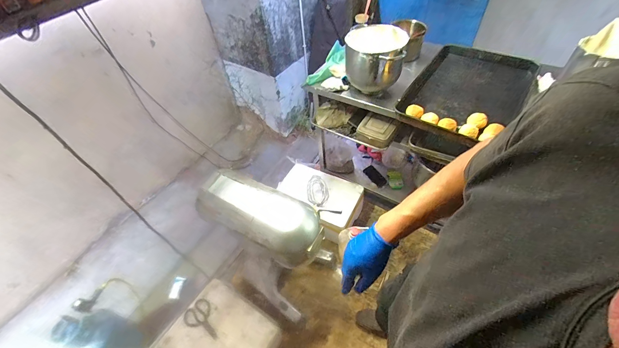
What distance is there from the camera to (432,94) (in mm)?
1197

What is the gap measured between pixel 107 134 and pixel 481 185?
262.4cm

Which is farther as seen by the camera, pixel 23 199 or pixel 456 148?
pixel 23 199

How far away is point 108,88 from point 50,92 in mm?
349

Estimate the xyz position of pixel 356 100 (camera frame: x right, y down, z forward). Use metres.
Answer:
(0.194, -0.304, 1.127)

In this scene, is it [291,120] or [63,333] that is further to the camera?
[291,120]

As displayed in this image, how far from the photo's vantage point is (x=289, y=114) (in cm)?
266.5

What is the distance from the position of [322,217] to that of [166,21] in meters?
1.781

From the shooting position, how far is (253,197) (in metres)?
0.908

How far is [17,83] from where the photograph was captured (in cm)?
175.5

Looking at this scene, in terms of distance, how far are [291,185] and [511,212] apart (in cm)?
144.8

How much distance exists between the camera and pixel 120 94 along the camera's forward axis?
77.97 inches

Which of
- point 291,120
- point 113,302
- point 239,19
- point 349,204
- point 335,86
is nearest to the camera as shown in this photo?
point 335,86

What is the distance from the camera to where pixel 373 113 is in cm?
115.7

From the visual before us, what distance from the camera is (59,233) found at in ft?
6.688

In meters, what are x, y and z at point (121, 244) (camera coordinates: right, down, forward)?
(-1.557, 0.585, 2.261)

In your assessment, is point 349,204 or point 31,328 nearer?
point 349,204

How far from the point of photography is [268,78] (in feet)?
7.733

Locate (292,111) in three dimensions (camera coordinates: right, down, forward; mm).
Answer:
(-161, -608, 2667)

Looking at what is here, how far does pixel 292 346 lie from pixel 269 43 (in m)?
1.983

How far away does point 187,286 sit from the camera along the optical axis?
212.5cm

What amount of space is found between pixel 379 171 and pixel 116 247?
7.225 feet

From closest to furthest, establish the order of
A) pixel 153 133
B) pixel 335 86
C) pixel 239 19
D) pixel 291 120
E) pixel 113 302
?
1. pixel 335 86
2. pixel 113 302
3. pixel 239 19
4. pixel 153 133
5. pixel 291 120
